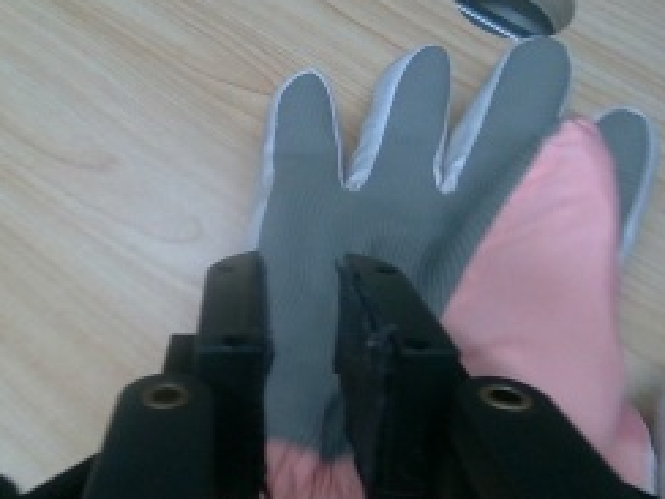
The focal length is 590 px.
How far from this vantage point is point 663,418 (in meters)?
0.164

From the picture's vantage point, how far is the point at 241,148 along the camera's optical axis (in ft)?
0.680

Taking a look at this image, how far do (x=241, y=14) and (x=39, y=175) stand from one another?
10.4cm

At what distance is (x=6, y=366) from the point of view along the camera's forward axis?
0.525ft

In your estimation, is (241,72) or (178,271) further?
(241,72)

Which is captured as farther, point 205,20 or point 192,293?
point 205,20

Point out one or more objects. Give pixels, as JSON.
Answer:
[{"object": "pink glove", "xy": [549, 279]}]

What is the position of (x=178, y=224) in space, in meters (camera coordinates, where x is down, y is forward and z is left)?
(-0.008, 0.190, 0.051)

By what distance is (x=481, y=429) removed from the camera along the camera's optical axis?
0.067 metres

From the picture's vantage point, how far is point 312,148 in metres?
0.179

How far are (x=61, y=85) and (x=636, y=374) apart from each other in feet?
0.703

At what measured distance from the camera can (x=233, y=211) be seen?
195mm

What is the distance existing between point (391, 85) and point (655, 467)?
4.97 inches

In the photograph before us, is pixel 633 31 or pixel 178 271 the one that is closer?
pixel 178 271

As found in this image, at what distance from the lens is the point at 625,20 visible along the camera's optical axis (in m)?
0.260

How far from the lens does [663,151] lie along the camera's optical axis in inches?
9.05

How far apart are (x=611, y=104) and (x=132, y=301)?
187 millimetres

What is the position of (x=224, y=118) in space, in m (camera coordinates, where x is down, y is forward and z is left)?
(-0.047, 0.213, 0.039)
